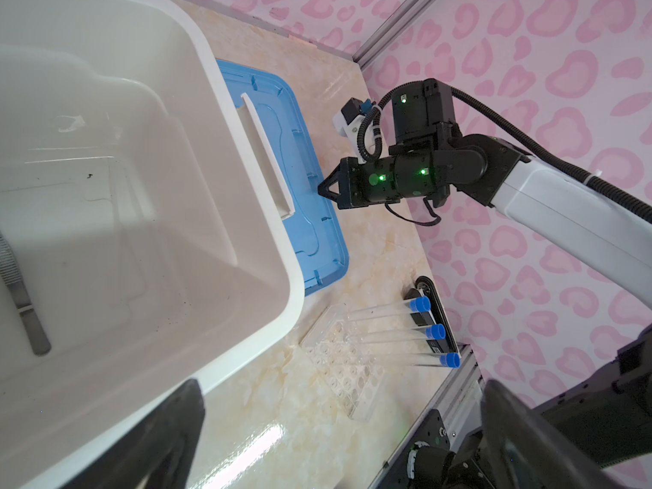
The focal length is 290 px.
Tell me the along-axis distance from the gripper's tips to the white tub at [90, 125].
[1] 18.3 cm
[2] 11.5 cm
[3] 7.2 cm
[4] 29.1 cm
[1]

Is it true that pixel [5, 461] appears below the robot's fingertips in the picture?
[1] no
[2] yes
[2]

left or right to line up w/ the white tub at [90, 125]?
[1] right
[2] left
[2]

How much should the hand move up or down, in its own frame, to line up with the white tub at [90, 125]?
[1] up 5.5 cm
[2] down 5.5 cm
[1]

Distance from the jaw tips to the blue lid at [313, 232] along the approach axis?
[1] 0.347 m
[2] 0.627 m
[1]

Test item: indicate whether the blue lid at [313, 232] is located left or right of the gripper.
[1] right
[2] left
[2]

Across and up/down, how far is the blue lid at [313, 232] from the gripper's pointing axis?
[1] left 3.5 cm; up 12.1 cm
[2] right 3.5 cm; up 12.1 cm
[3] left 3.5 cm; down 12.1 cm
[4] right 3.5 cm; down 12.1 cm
[3]

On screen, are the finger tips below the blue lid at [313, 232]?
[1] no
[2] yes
[2]

